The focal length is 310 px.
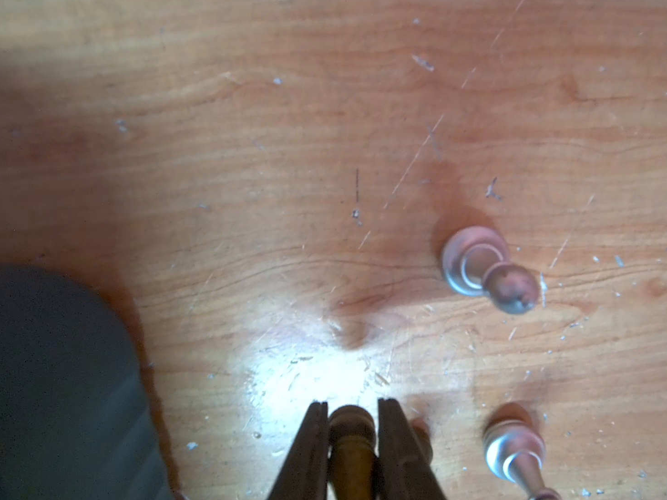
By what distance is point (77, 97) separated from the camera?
114mm

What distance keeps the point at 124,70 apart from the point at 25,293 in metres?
0.076

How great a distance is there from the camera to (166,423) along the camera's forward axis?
0.142 m

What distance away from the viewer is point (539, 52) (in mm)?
100

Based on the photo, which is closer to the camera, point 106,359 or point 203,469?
point 106,359

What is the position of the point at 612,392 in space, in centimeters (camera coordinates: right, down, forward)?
(12.3, 5.8, 12.7)

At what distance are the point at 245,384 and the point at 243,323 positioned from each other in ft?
0.086

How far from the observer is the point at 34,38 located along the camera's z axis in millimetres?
110

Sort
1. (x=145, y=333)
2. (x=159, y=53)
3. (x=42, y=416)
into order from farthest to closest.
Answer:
(x=145, y=333)
(x=159, y=53)
(x=42, y=416)

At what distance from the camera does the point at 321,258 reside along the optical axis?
12.2 centimetres

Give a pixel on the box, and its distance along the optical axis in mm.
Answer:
(20, 378), 86 mm

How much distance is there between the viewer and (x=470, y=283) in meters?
0.105

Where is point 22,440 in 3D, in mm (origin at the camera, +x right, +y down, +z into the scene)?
(-75, 43, 81)

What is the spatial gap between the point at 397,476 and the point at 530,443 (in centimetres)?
9.1

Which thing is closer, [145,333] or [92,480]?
[92,480]

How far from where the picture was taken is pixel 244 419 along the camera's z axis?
0.140m

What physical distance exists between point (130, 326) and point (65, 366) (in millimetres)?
33

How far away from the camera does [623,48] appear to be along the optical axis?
0.098 m
